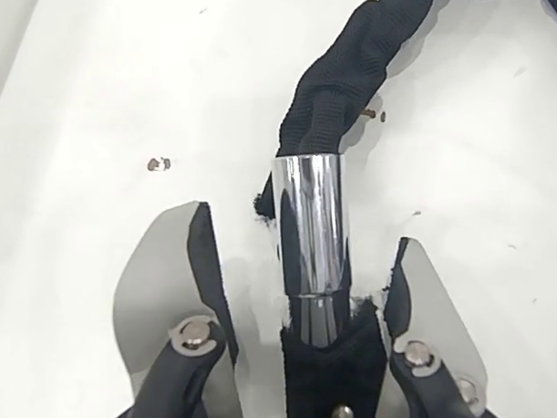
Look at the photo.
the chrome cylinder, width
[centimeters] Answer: Probably around 1.7 cm.
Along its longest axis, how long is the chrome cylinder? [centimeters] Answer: Approximately 4.7 cm.
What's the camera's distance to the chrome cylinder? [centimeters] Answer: I'd say 10.6 cm.
